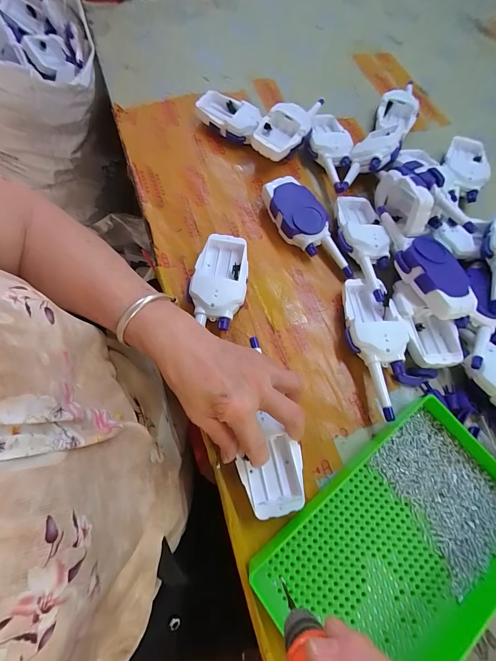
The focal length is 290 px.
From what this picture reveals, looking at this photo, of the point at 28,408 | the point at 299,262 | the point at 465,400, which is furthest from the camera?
the point at 299,262

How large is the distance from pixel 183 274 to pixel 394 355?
0.269 meters

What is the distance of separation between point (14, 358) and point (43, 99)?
534mm

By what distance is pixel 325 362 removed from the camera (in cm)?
34.3

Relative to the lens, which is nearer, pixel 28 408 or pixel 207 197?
pixel 28 408

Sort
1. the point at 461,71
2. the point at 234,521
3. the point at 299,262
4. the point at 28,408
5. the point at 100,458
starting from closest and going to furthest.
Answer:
1. the point at 28,408
2. the point at 100,458
3. the point at 234,521
4. the point at 299,262
5. the point at 461,71

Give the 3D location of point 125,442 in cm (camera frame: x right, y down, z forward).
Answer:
(-10.6, 9.7, 25.3)

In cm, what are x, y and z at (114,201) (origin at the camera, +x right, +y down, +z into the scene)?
(-34.7, -33.4, 75.5)

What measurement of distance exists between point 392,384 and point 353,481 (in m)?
0.122

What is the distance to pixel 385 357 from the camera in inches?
12.47

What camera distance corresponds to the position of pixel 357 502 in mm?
283

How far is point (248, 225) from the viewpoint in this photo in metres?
0.413

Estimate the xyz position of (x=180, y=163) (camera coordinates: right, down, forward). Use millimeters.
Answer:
(-103, -255, 443)

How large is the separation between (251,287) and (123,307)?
0.551 feet

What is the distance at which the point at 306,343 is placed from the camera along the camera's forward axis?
1.156 ft

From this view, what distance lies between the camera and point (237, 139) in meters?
0.458

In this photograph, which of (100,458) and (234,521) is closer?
(100,458)

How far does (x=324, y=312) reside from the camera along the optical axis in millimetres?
370

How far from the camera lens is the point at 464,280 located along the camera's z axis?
0.331 m

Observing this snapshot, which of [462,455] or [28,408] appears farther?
[462,455]

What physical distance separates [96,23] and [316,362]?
72.7 centimetres

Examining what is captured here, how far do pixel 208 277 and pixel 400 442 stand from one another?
0.272 m

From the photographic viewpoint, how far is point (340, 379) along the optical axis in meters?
0.337
